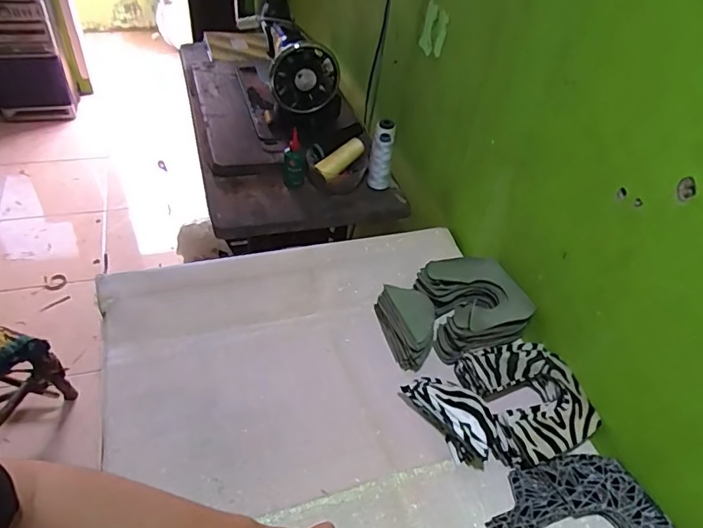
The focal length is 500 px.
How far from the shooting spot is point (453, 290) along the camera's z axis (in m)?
0.788

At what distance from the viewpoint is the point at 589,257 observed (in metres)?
0.639

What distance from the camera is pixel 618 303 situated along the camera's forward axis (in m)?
0.602

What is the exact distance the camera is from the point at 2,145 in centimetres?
238.1

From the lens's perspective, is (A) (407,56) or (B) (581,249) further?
(A) (407,56)

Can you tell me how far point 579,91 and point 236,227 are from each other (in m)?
0.602

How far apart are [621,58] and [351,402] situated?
52.4 cm

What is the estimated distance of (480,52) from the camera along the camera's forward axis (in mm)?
843

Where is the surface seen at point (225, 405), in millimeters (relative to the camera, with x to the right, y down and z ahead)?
(-170, 189, 658)

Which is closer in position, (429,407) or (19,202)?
(429,407)

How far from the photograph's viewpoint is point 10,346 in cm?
116.3

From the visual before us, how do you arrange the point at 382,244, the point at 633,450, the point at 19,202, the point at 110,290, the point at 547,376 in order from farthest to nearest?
1. the point at 19,202
2. the point at 382,244
3. the point at 110,290
4. the point at 547,376
5. the point at 633,450

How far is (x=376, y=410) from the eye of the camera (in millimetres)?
669

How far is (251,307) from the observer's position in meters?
0.778

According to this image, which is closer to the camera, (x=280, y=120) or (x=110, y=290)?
(x=110, y=290)

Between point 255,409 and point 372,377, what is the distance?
16.8 centimetres

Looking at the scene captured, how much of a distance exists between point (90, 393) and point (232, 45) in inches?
44.88

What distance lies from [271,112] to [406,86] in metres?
0.313

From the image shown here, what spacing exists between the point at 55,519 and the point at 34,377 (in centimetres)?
113.6

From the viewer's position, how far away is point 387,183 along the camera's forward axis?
1.055m

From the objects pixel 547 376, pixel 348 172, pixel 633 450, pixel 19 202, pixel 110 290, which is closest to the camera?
pixel 633 450

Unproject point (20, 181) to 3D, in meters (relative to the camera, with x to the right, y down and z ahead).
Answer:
(-1.535, -0.379, 2.313)

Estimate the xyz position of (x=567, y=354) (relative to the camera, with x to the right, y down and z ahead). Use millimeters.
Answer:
(304, 127, 701)
